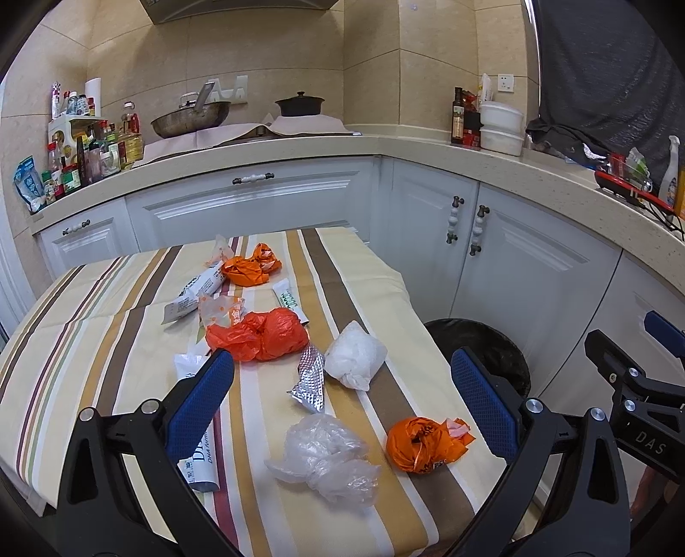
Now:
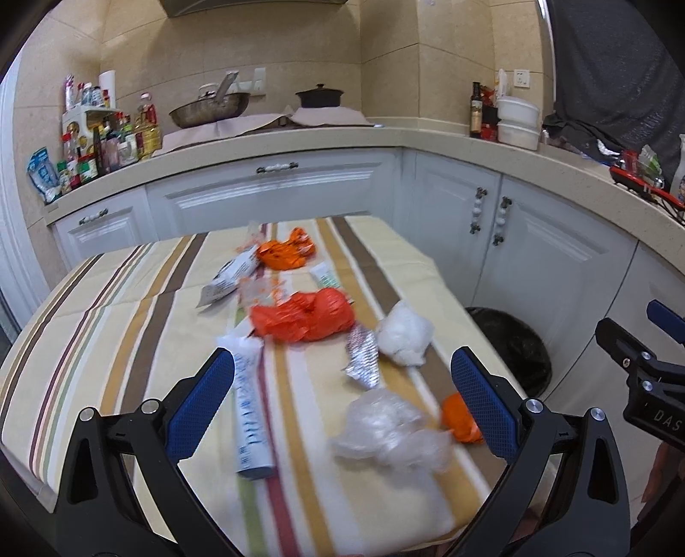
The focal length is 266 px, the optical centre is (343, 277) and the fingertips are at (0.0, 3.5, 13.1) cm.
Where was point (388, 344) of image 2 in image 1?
[334, 369]
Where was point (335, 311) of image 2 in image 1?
[284, 333]
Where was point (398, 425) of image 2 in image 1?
[333, 453]
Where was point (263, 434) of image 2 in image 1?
[209, 451]
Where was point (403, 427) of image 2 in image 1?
[338, 455]
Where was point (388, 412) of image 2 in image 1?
[323, 439]
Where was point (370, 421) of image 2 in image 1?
[306, 447]
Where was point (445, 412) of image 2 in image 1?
[390, 439]
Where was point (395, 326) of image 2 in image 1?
[343, 349]
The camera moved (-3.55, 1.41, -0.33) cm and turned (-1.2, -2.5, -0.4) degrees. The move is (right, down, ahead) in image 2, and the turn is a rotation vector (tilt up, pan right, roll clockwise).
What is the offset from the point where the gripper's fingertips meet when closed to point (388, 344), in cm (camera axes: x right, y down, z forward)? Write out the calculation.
Match in image 1: (334, 369)
Lens distortion: small
Without the rotation = (334, 369) rotated by (1.2, 2.5, 0.4) degrees = (345, 363)
Shift in x = 345 − 388 = -43 px
Pixels from centre = 345 − 343 = 2 px
Depth = (focal length × move right − pixels from centre × move ahead) / shift = (266 × (-3.55) − 2 × (-0.33)) / (-43) = (-944.3 − (-0.66)) / (-43) = -943.64 / (-43) = 21.9 cm
Right of the camera ≈ 3.8 cm
Down from the camera ≈ 5.8 cm
Offset = (right, down, depth) − fingertips = (3.8, 5.8, 21.9) − (0.0, 3.5, 13.1) = (3.8, 2.3, 8.8) cm
Would closing now pinch that exact spot? no
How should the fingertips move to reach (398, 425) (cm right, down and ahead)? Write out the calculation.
Match in image 1: (333, 453)
Lens distortion: too large to triangulate
Depth ≈ 14.4 cm
Right of the camera ≈ 3.4 cm
Down from the camera ≈ 9.2 cm
Offset = (right, down, depth) − fingertips = (3.4, 9.2, 14.4) − (0.0, 3.5, 13.1) = (3.4, 5.7, 1.3) cm
Would closing now pinch that exact spot? no
